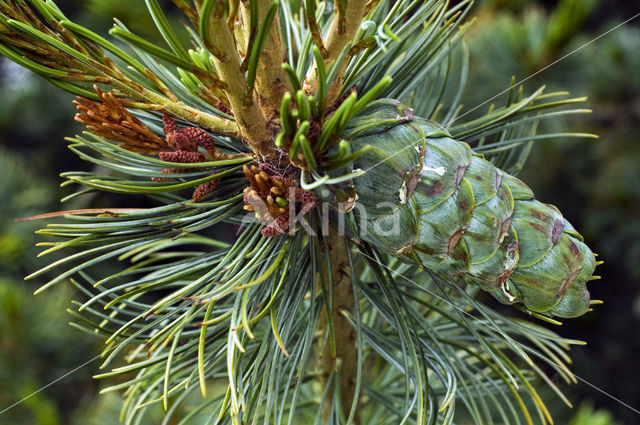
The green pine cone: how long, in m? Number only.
0.090
